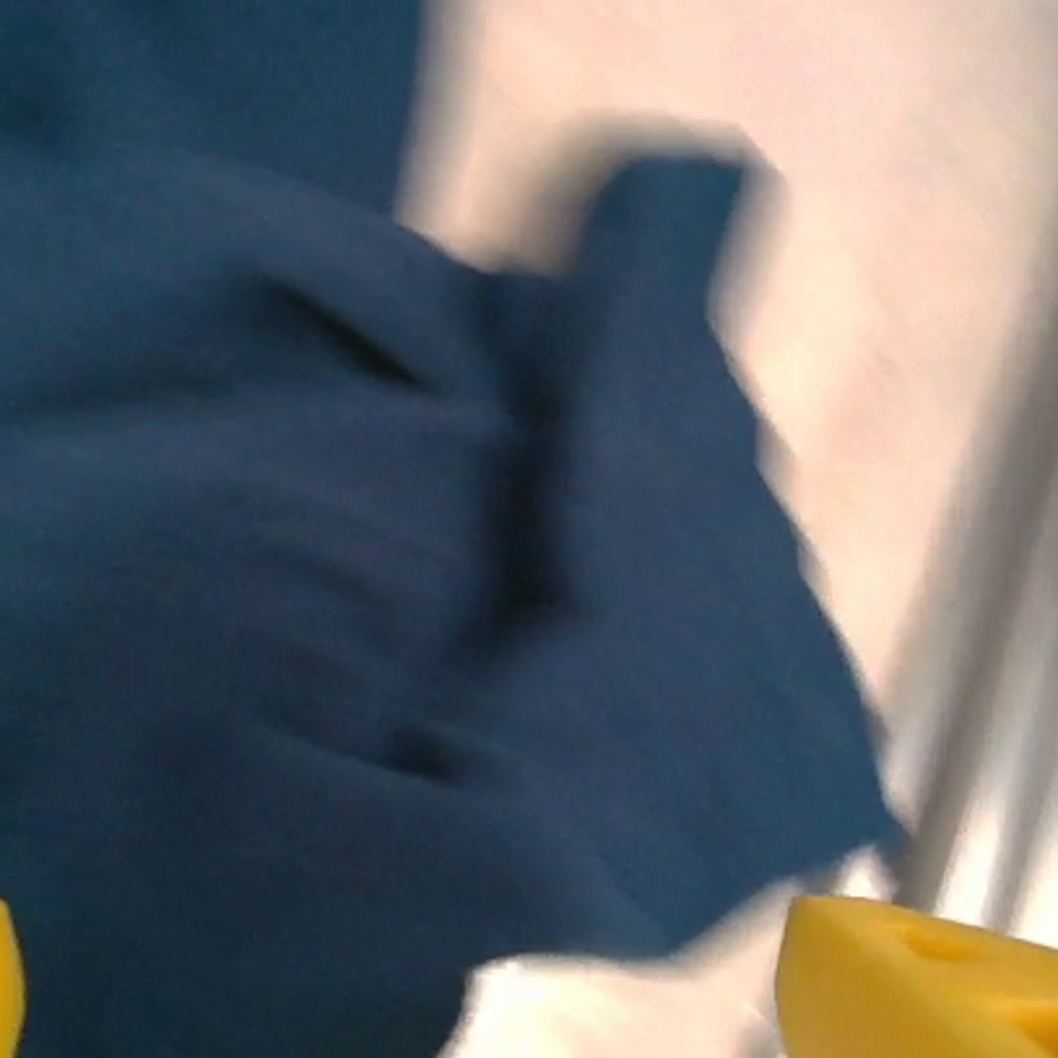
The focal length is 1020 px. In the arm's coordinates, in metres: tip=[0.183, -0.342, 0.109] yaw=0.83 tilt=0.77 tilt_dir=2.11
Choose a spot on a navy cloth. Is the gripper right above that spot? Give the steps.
Navy cloth: at (175, 536)
Spot straight below the gripper: (278, 916)
Error right in the image ~ -0.017 m
Error up in the image ~ 0.059 m
Image right, in the arm's axes = (cos(yaw), sin(yaw)) = (cos(0.83), sin(0.83)) = (0.675, 0.738)
Image up, in the arm's axes = (-sin(yaw), cos(yaw)) = (-0.738, 0.675)
Move = error right * image right + error up * image up = -0.017 * (0.675, 0.738) + 0.059 * (-0.738, 0.675) = (-0.055, 0.027) m
New position = tip + move = (0.183, -0.342) + (-0.055, 0.027) = (0.128, -0.315) m
Length of the move = sqrt((-0.055)**2 + 0.027**2) = 0.061 m
Lined up (within 0.02 m)? 0.061 >= 0.02, so no
